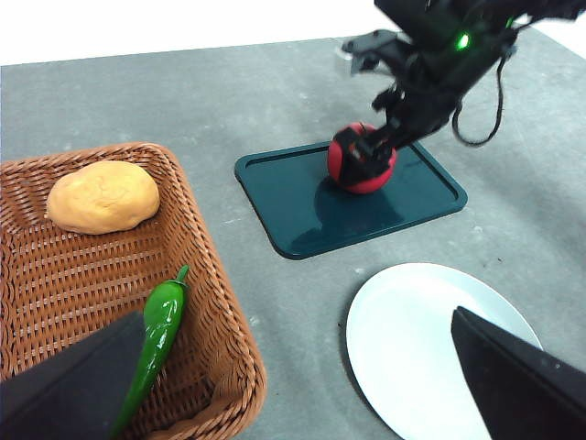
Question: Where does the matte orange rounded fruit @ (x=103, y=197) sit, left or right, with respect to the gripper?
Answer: Left, as far as I can tell.

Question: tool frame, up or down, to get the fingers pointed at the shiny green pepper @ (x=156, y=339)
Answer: It's down in the gripper's frame.

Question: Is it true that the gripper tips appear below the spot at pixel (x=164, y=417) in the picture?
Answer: Nope.

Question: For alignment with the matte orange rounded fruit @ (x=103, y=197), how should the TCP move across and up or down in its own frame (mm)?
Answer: You'd move 173 millimeters left and 38 millimeters down.

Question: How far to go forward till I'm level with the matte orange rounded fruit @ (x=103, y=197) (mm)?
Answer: The matte orange rounded fruit @ (x=103, y=197): 245 millimeters.

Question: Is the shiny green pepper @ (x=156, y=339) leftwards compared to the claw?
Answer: yep

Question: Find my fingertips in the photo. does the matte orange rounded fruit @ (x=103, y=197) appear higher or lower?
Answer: The matte orange rounded fruit @ (x=103, y=197) is higher in the photo.

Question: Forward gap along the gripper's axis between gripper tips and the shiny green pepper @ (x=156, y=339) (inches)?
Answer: The shiny green pepper @ (x=156, y=339): 6.3 inches.

